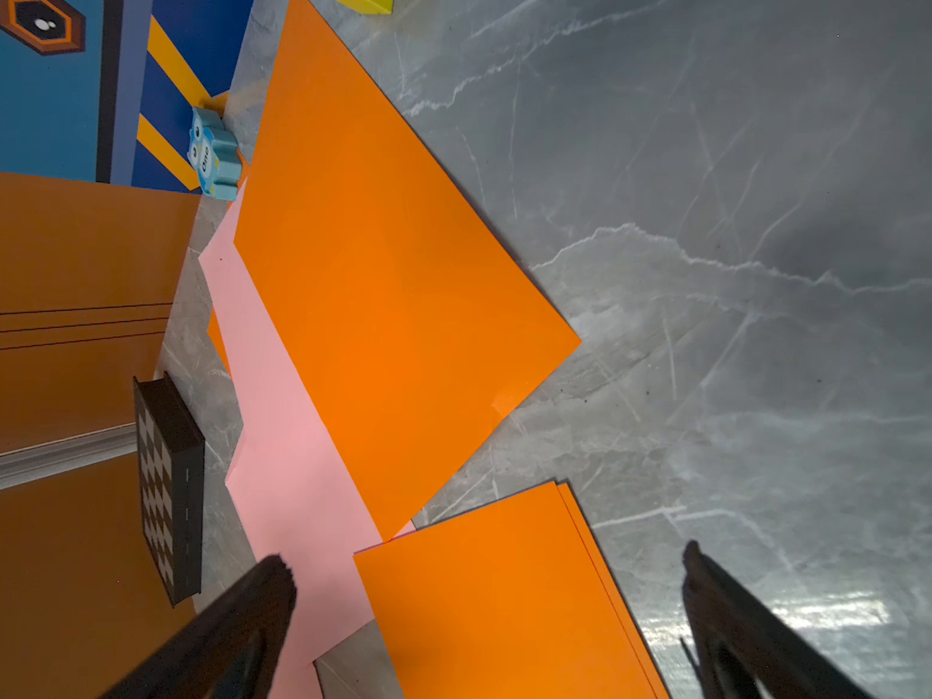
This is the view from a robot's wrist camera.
Q1. Should the hand be moved left or right to match up with the orange sheet at (423, 335)?
A1. left

Q2. How deep is the pink sheet at (304, 516) relative to the fingertips, in the gripper's pointing direction?
A2. 20.1 centimetres

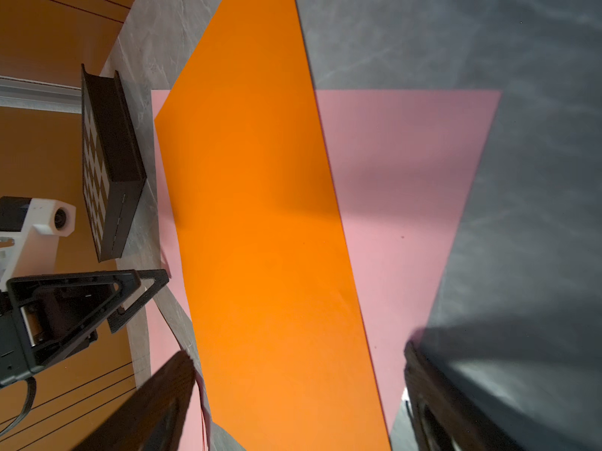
Q3. Should the hand be moved left or right to match up with the pink sheet at (404, 139)?
A3. right

Q4. How deep is the pink sheet at (404, 139) relative to the fingertips, in the gripper's pointing direction?
A4. 3.0 centimetres

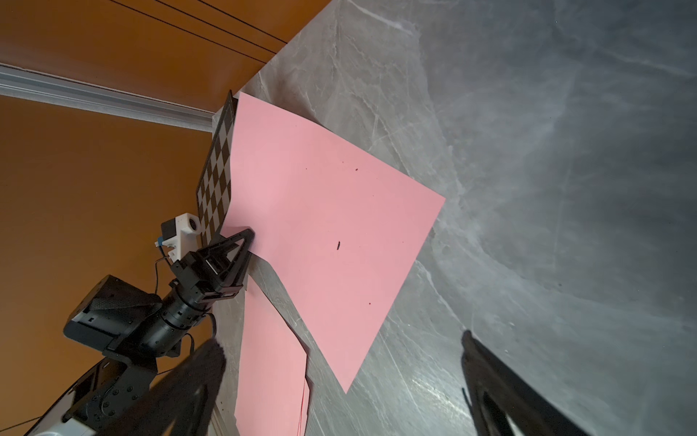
Q5. How deep is the pink sheet at (339, 217) relative to the fingertips, in the gripper's pointing direction?
A5. 16.5 centimetres

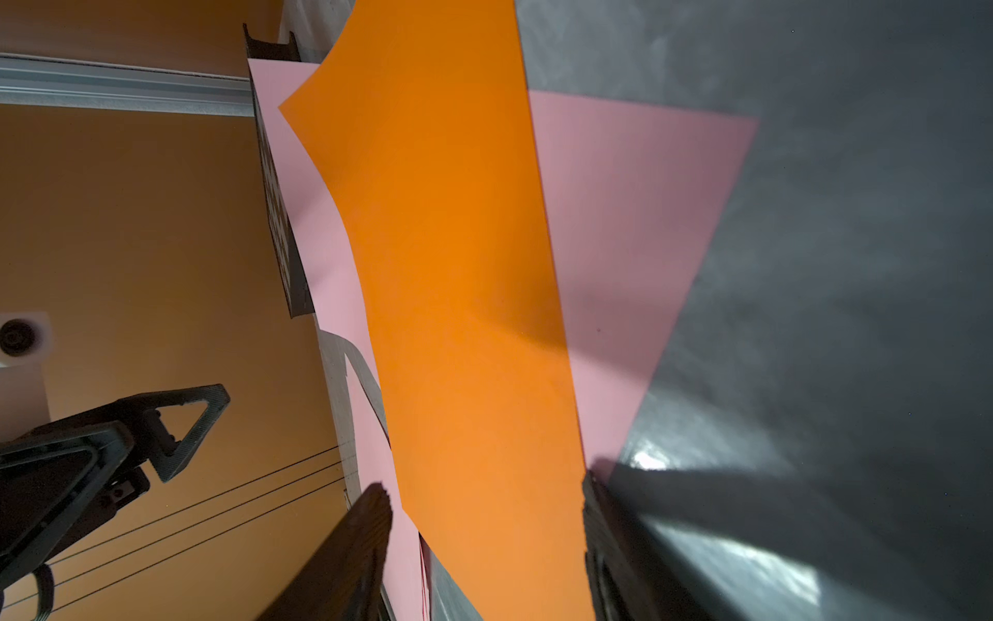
Q6. How deep is the pink sheet at (639, 166) relative to the fingertips, in the gripper's pointing direction?
A6. 1.2 centimetres

